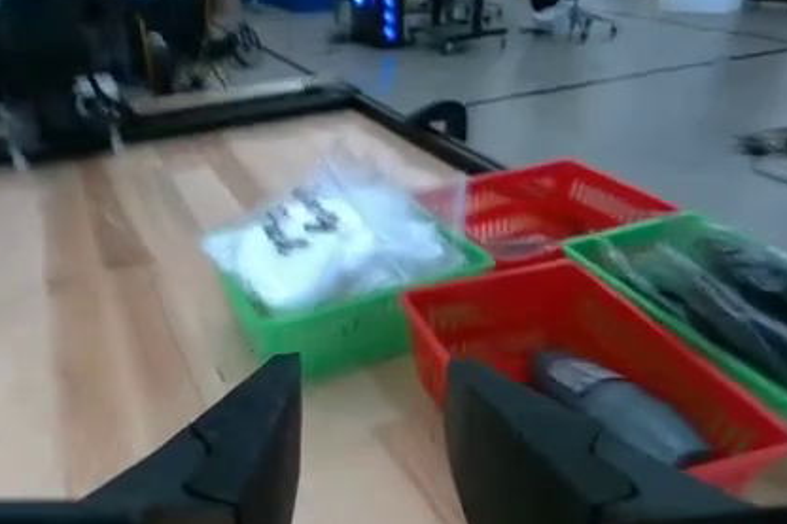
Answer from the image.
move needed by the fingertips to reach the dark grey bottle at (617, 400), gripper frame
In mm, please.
130 right, then 102 down, then 152 forward
